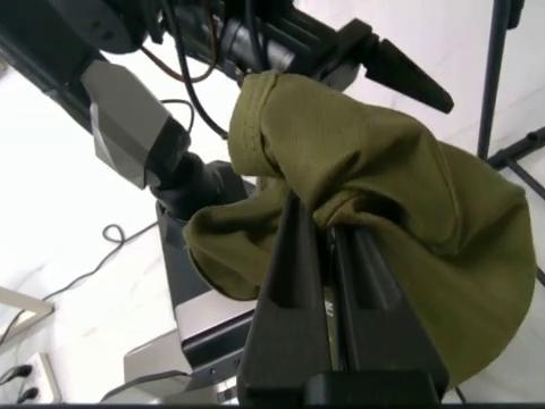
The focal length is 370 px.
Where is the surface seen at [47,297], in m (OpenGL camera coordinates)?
(-0.804, -0.330, -1.321)

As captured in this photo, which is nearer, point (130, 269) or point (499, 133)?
point (499, 133)

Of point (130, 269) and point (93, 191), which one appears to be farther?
point (93, 191)

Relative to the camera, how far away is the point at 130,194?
1429mm

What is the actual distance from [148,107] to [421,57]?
1099 millimetres

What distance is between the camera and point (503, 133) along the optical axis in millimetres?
975

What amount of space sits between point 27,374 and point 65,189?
2.438 ft

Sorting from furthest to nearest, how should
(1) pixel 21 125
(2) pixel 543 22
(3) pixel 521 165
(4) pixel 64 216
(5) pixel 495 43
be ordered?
(1) pixel 21 125
(4) pixel 64 216
(2) pixel 543 22
(3) pixel 521 165
(5) pixel 495 43

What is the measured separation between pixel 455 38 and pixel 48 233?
1.686 meters

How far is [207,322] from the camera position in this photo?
0.474 meters

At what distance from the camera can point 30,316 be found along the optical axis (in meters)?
1.262

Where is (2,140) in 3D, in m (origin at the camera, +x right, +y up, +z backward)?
(-1.449, 0.345, -1.998)

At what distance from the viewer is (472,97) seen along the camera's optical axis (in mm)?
1070

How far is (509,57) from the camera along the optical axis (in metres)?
1.089

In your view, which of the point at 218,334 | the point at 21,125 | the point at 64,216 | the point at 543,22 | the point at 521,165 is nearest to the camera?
the point at 218,334

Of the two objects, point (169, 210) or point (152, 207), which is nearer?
point (169, 210)

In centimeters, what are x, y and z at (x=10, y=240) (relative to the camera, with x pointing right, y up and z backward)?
(-108.7, -14.9, -154.3)

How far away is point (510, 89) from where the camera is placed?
1.035 m

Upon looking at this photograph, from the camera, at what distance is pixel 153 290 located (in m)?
1.169

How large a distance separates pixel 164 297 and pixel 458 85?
3.697ft

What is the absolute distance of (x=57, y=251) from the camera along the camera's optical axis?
4.632 ft

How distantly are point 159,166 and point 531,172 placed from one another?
91.1 cm

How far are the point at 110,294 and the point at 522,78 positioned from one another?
56.99 inches
